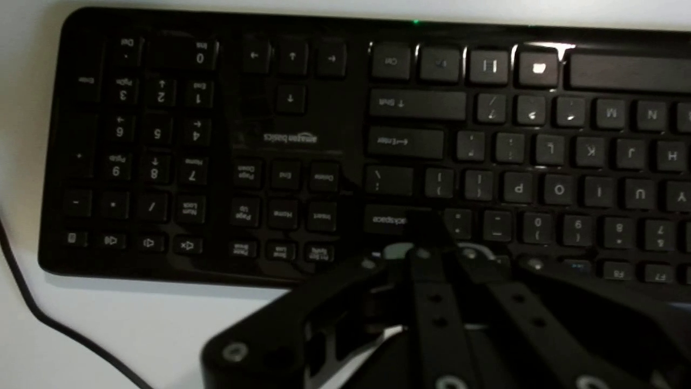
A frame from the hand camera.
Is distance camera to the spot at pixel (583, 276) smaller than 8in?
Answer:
Yes.
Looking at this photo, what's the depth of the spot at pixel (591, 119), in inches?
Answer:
7.5
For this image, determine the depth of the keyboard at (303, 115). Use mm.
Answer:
195
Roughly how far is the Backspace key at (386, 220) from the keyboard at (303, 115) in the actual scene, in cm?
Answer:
6.6
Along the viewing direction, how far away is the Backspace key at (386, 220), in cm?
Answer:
19.0
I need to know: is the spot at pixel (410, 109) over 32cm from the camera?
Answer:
No.
